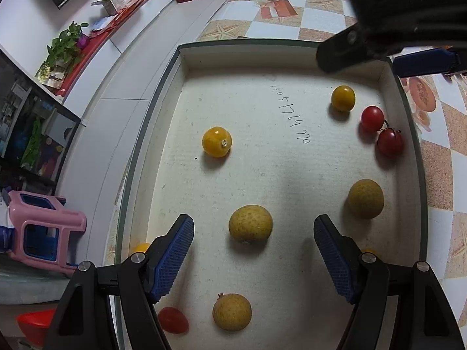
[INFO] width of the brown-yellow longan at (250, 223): 2.7 centimeters
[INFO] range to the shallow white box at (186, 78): 19.0 centimeters
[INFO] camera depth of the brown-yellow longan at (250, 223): 11.4 centimeters
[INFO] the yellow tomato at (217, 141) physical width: 2.3 centimeters
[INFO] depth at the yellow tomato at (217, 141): 14.1 centimeters
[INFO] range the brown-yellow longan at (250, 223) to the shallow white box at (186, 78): 16.2 centimeters
